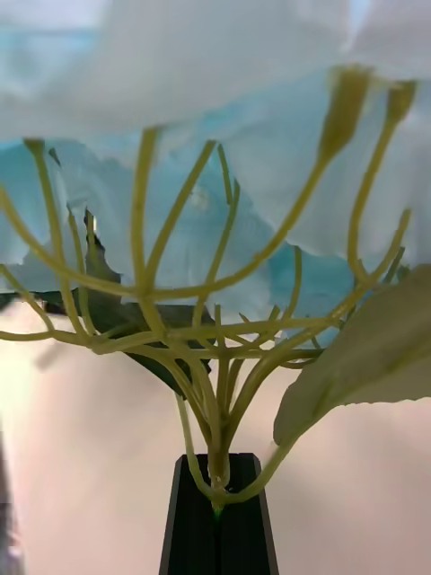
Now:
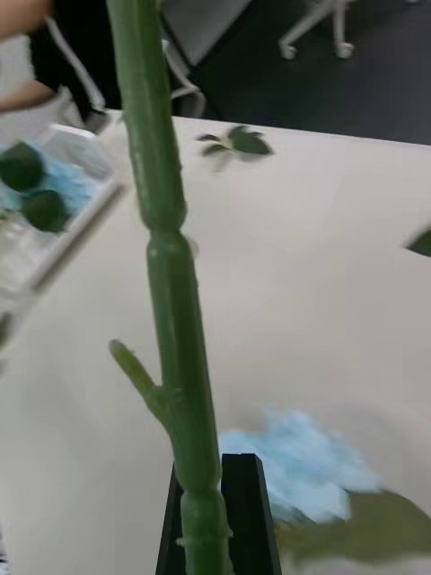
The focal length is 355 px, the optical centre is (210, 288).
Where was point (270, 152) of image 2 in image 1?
out of view
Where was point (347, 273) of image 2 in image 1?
out of view
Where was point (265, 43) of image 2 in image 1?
out of view
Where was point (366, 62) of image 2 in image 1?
out of view
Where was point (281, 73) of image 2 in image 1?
out of view
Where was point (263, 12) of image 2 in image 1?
out of view
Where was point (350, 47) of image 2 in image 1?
out of view
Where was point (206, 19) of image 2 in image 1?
out of view
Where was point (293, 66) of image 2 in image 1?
out of view
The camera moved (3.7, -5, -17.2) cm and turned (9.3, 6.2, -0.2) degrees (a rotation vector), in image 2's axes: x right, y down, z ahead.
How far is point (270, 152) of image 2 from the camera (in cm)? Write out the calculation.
In image 1: out of view, so can't triangulate
Estimated depth ≈ 56.9 cm
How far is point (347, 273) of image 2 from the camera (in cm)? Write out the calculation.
In image 1: out of view, so can't triangulate
Estimated depth ≈ 39.6 cm
